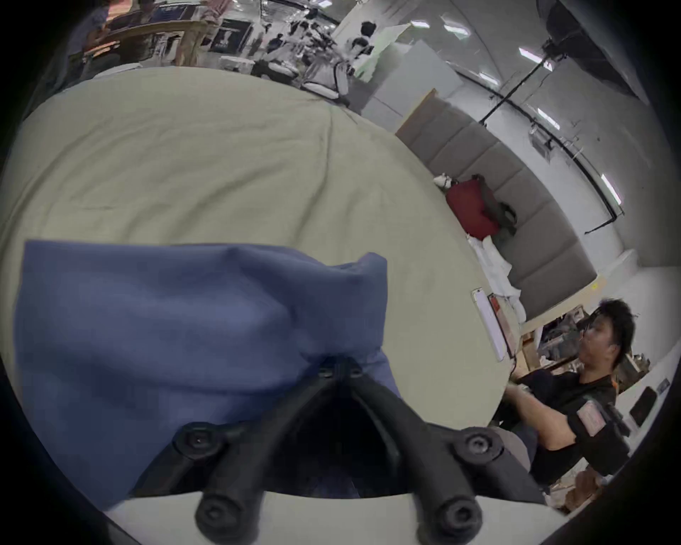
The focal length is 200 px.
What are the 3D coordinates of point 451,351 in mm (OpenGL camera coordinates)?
(140, -99, -220)

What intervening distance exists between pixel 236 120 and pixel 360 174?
23.8 cm

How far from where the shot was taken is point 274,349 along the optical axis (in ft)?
0.388

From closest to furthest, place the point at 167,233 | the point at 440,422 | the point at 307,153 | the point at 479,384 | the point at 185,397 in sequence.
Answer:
the point at 185,397, the point at 167,233, the point at 440,422, the point at 479,384, the point at 307,153

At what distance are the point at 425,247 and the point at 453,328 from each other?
0.460 ft

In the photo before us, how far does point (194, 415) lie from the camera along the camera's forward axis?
0.250 feet

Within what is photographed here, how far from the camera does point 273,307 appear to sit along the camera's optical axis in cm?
12.7

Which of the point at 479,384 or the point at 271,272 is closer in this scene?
the point at 271,272

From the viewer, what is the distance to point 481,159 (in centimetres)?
59.9

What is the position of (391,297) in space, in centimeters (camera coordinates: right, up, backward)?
(5.3, -2.6, -20.9)

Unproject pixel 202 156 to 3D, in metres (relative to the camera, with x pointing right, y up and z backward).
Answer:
(-0.153, 0.129, -0.164)

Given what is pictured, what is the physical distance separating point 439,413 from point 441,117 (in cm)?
109.7

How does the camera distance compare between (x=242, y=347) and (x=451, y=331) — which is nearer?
(x=242, y=347)

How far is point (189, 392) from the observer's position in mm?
82

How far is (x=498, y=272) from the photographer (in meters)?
0.517

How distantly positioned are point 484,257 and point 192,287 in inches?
26.88

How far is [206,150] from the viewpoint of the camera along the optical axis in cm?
17.2

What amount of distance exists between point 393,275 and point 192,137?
12.04 inches

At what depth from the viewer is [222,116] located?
0.735 ft

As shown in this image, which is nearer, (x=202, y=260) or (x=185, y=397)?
(x=185, y=397)

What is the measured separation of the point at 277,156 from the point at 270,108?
23.8 cm

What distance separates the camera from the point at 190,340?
0.307 ft

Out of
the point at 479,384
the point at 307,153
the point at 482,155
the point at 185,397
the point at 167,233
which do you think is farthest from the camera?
the point at 482,155
